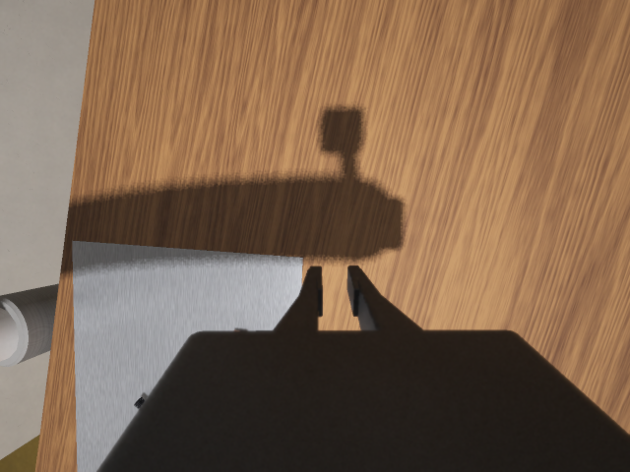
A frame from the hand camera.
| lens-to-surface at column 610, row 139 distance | 20.2 centimeters |
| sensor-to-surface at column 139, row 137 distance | 28.9 centimeters |
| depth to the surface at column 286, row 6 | 24.7 centimeters |
